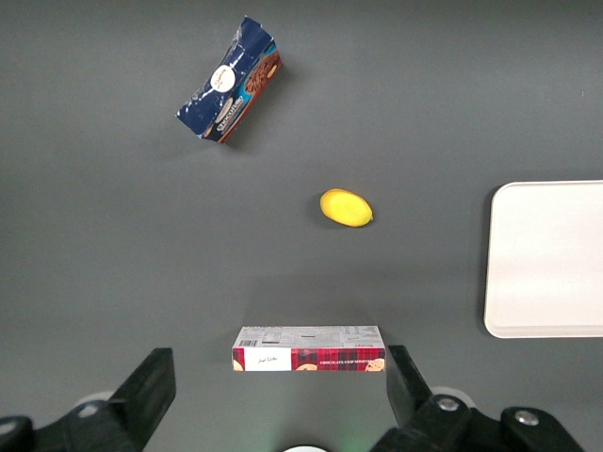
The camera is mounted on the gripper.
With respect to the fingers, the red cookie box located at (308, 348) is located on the right.
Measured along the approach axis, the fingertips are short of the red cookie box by 36 cm.
